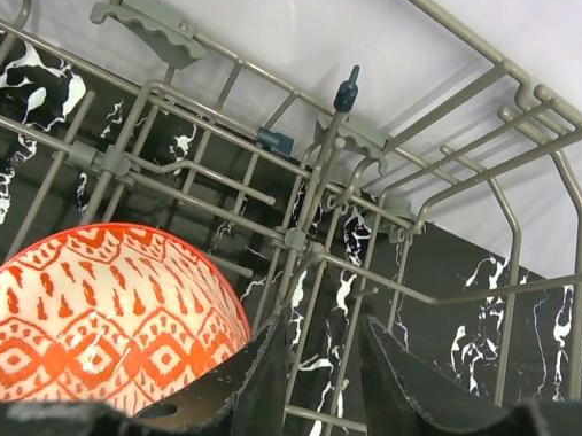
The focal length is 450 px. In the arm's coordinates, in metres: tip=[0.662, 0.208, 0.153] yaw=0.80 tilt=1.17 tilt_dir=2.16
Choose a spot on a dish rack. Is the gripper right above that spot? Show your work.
Dish rack: pixel (540, 115)
Spot straight below the gripper: (223, 351)
Offset right in the picture ≈ 0.101 m
Offset up in the picture ≈ 0.097 m
Picture right, in the arm's axes = (cos(yaw), sin(yaw)) = (cos(0.80), sin(0.80)) = (0.697, 0.717)
Picture up, in the arm's axes = (-sin(yaw), cos(yaw)) = (-0.717, 0.697)
Move = offset right * picture right + offset up * picture up = 0.101 * (0.697, 0.717) + 0.097 * (-0.717, 0.697) = (0.001, 0.140) m
Target = tip + move = (0.662, 0.208) + (0.001, 0.140) = (0.663, 0.348) m
Length of the move = sqrt(0.001^2 + 0.140^2) = 0.140 m
Lined up (within 0.02 m)? 0.140 >= 0.02, so no
